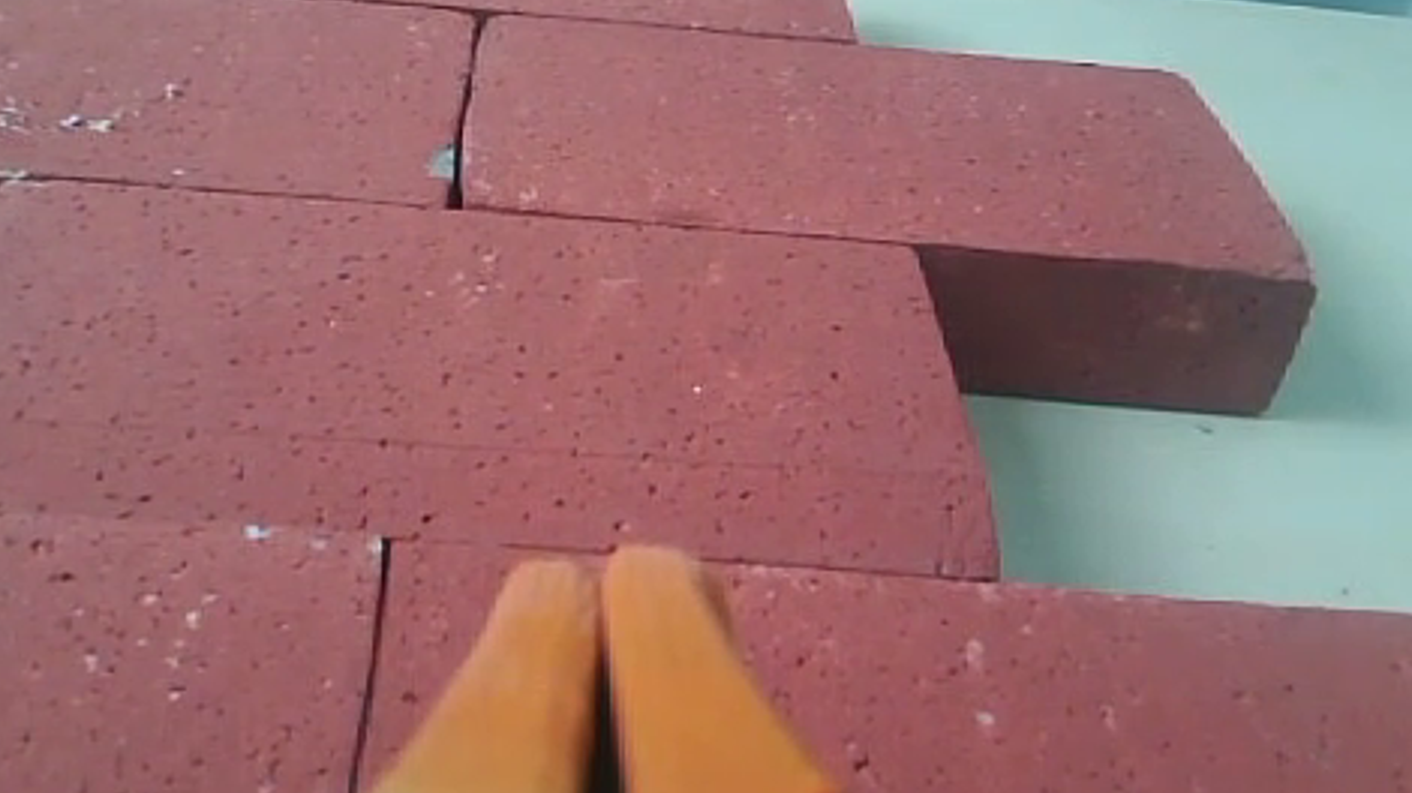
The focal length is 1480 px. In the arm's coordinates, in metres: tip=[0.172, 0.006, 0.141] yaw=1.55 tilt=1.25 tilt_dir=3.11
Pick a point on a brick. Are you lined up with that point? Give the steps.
Brick: pixel (1110, 253)
Going straight down, the gripper lands: below the image
Gap right in the image ≈ 0.146 m
Gap up in the image ≈ 0.243 m
Image right, in the arm's axes = (cos(yaw), sin(yaw)) = (cos(1.55), sin(1.55)) = (0.021, 1.000)
Image up, in the arm's axes = (-sin(yaw), cos(yaw)) = (-1.000, 0.021)
Move = gap right × image right + gap up × image up = 0.146 × (0.021, 1.000) + 0.243 × (-1.000, 0.021) = (-0.240, 0.151) m
Goal = tip + move = (0.172, 0.006) + (-0.240, 0.151) = (-0.068, 0.157) m
Distance to move = √((-0.240)² + 0.151²) = 0.284 m
Lined up (within 0.02 m)? 0.284 ≥ 0.02, so no
